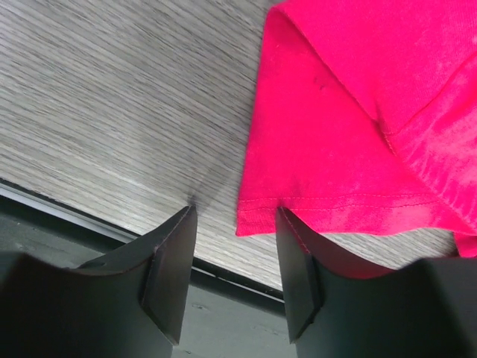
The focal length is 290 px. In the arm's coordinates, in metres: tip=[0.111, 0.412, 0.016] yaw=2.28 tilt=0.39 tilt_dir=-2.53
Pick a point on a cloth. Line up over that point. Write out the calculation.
Cloth: at (363, 138)
Spot straight below the gripper: (234, 210)
Offset right in the picture ≈ 0.059 m
Offset up in the picture ≈ 0.041 m
Picture right, in the arm's axes = (cos(yaw), sin(yaw)) = (cos(2.28), sin(2.28)) = (-0.651, 0.759)
Picture up, in the arm's axes = (-sin(yaw), cos(yaw)) = (-0.759, -0.651)
Move = offset right × picture right + offset up × picture up = 0.059 × (-0.651, 0.759) + 0.041 × (-0.759, -0.651) = (-0.070, 0.018) m
Target = tip + move = (0.111, 0.412) + (-0.070, 0.018) = (0.041, 0.430) m
Length of the move = √((-0.070)² + 0.018²) = 0.072 m
Lined up before moving (within 0.02 m)? 0.072 ≥ 0.02, so no
